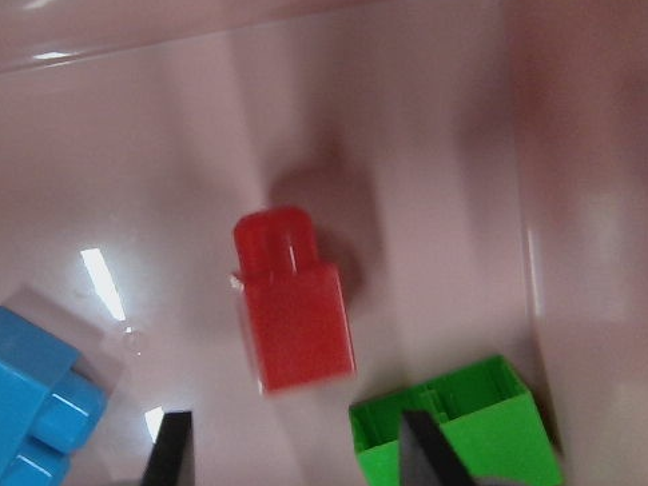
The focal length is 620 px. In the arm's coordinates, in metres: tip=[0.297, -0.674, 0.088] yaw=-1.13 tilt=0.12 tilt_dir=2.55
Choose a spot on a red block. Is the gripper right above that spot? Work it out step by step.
Red block: at (293, 294)
Where the gripper would land: (300, 384)
Gap right in the image ≈ -0.002 m
Gap up in the image ≈ 0.030 m
Image right, in the arm's axes = (cos(yaw), sin(yaw)) = (cos(-1.13), sin(-1.13)) = (0.427, -0.904)
Image up, in the arm's axes = (-sin(yaw), cos(yaw)) = (0.904, 0.427)
Move = gap right * image right + gap up * image up = -0.002 * (0.427, -0.904) + 0.030 * (0.904, 0.427) = (0.026, 0.015) m
New position = tip + move = (0.297, -0.674) + (0.026, 0.015) = (0.323, -0.659) m
Distance to move = sqrt(0.026^2 + 0.015^2) = 0.030 m
Lined up (within 0.02 m)? 0.030 >= 0.02, so no
